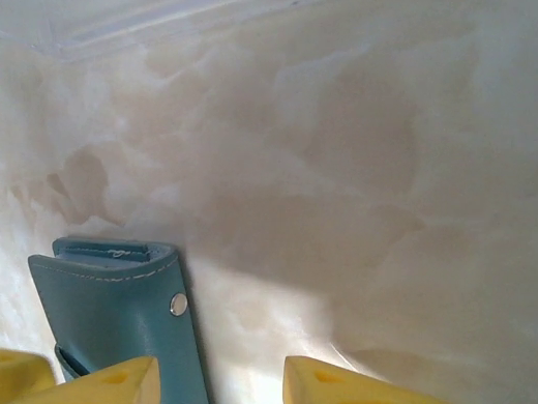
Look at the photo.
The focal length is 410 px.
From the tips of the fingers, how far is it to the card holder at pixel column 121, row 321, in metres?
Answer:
0.035 metres.
